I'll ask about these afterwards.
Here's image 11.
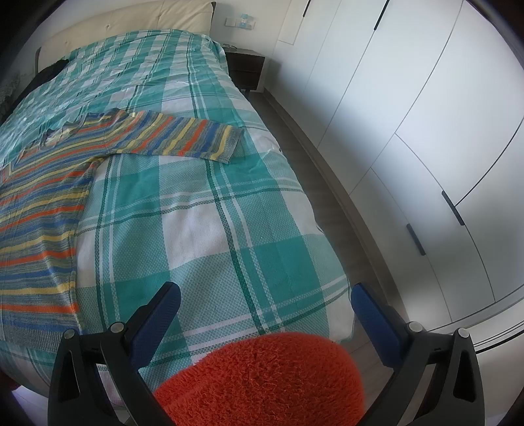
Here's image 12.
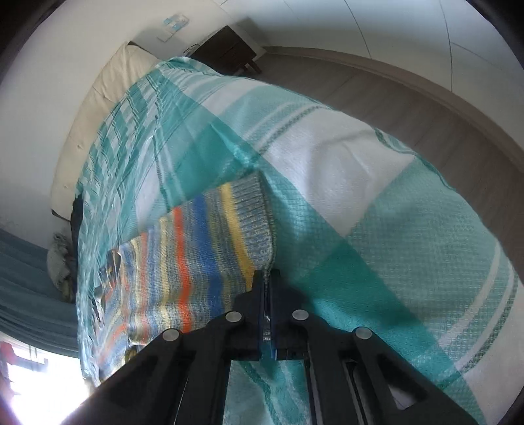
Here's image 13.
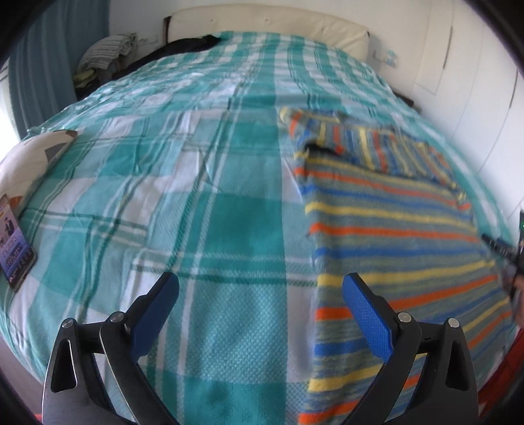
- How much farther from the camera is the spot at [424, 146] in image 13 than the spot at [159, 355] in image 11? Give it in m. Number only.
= 0.194
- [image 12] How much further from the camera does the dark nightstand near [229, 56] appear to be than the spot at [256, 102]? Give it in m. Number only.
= 0.763
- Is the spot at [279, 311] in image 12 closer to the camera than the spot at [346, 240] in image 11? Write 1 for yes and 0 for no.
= 1
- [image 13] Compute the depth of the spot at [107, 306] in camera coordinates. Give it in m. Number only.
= 0.117
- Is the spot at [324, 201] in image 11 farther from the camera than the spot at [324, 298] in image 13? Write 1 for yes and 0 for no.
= 1
